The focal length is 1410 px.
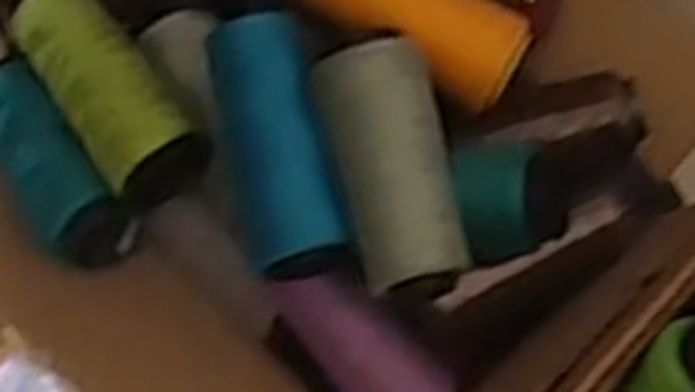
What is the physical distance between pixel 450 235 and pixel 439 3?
0.379 ft

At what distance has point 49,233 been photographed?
26.41 inches

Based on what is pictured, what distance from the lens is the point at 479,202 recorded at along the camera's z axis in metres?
0.606

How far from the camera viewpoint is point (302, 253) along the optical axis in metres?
0.600

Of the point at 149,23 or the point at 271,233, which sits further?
the point at 149,23

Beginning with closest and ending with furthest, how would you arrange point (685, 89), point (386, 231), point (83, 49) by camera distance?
point (386, 231), point (83, 49), point (685, 89)

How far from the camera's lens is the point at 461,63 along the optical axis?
638 millimetres

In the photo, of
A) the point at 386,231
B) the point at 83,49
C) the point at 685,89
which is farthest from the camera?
the point at 685,89

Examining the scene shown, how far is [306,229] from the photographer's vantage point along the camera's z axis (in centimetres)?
59.8

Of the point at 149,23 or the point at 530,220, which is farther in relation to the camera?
the point at 149,23

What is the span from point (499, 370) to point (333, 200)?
0.414ft

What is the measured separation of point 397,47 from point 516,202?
0.276 ft

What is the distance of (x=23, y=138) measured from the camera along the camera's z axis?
26.98 inches

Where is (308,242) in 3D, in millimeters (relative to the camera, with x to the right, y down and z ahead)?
(-16, 19, 597)

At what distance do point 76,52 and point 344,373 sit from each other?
0.616 feet

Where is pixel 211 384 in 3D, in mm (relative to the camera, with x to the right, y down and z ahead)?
(-62, 87, 666)

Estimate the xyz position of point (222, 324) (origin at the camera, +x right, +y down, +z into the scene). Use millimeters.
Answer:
(-59, 61, 685)

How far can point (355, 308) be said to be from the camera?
2.116 ft

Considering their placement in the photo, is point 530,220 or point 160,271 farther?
point 160,271

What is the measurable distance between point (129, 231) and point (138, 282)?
25 millimetres

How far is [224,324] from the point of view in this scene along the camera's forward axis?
2.246ft

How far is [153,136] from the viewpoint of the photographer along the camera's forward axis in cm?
63.4

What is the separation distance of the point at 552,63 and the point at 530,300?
127mm
